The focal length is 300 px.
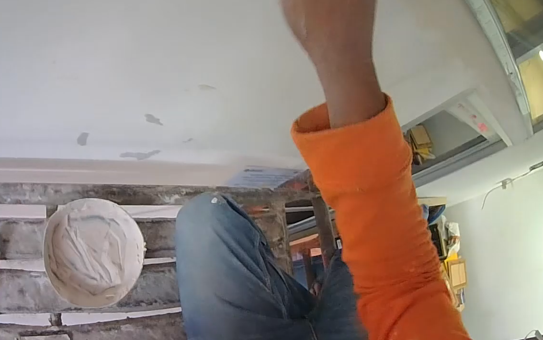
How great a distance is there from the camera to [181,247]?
0.444 m

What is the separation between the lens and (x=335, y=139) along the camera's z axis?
208mm

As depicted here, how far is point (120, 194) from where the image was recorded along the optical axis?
0.499 m

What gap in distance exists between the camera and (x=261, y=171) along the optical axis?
0.889m

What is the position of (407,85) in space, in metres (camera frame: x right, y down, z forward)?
(0.325, -0.204, 0.632)

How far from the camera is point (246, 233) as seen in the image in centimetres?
45.6

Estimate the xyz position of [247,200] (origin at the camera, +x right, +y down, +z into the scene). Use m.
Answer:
(-0.056, 0.070, 0.678)

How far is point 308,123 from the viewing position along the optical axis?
0.841 feet

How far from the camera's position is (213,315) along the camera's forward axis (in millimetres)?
380

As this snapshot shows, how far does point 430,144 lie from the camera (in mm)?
3652

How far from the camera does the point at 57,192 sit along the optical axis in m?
0.427
